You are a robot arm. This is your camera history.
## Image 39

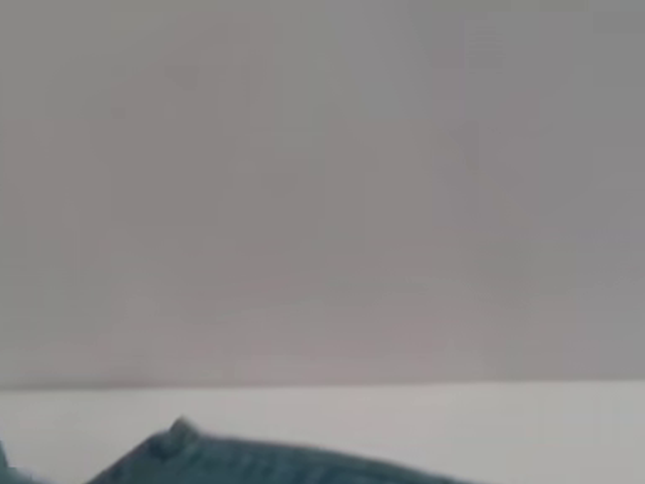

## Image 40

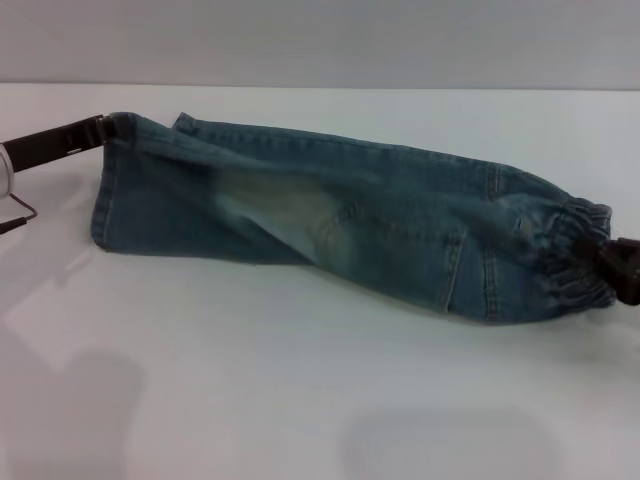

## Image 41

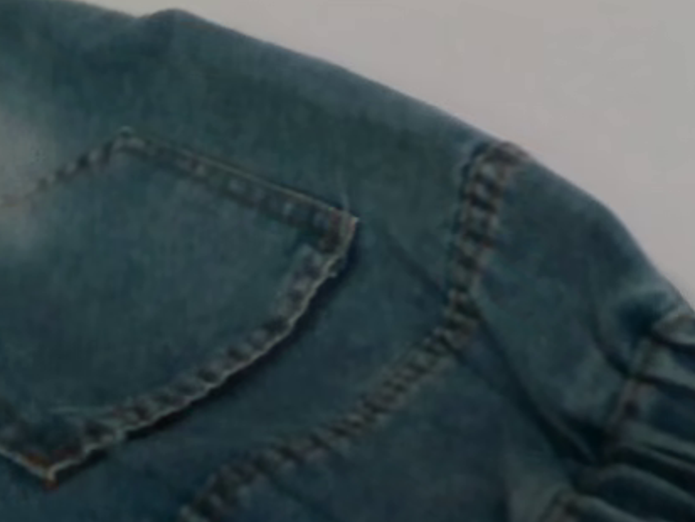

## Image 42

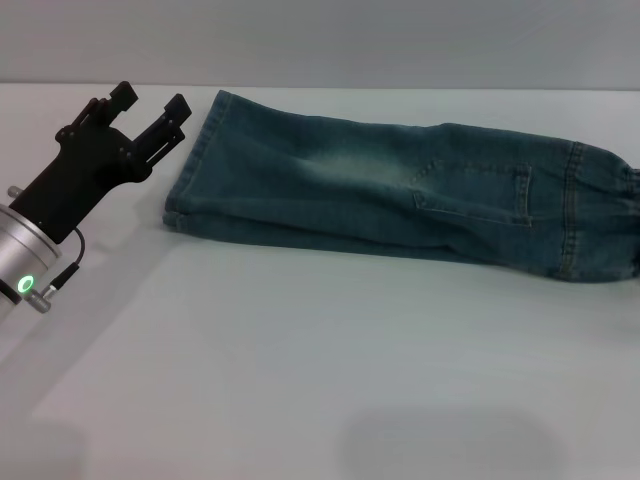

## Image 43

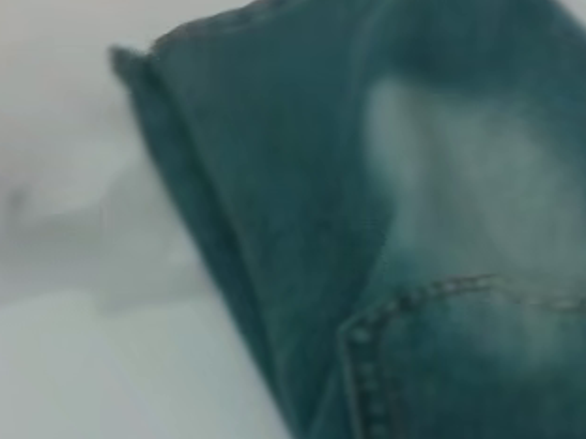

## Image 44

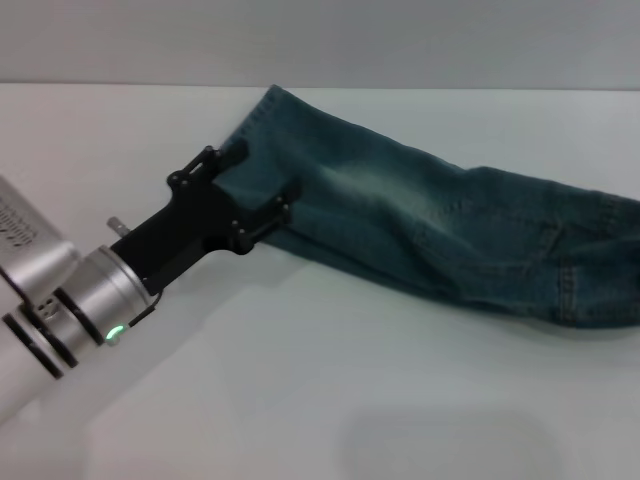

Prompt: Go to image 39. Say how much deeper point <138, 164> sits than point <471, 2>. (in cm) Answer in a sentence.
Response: Along the optical axis, point <138, 164> is offset behind point <471, 2> by 15.7 cm.

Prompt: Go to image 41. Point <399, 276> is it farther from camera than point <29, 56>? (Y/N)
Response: N.

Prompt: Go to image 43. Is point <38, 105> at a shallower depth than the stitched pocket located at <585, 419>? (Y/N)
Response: N.

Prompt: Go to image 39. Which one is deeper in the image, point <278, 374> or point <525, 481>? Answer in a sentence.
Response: Between point <525, 481> and point <278, 374>, the more distant from the lens is point <278, 374>.

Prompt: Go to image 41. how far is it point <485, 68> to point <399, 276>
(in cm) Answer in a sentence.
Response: Point <399, 276> lies at a distance from point <485, 68> of about 9.6 cm.

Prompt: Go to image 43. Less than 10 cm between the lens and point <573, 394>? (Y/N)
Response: N.

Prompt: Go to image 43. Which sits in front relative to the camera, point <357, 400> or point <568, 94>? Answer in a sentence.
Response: When point <357, 400> and point <568, 94> are compared by distance to the camera, the closer is point <357, 400>.

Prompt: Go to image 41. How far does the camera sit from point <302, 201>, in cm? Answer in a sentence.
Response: Seen from the camera, point <302, 201> lies at a depth of 30.4 cm.

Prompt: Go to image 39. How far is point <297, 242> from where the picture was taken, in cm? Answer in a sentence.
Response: Along the camera's viewing axis, point <297, 242> is 56.4 cm out.

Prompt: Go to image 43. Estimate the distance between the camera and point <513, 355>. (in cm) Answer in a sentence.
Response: The depth of point <513, 355> is 36.6 cm.

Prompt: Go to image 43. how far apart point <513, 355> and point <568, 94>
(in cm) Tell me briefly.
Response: Straight-line distance, point <513, 355> to point <568, 94>: 12.7 cm.

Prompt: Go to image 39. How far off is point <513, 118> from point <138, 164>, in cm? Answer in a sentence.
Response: The distance from point <138, 164> to point <513, 118> is 24.1 cm.

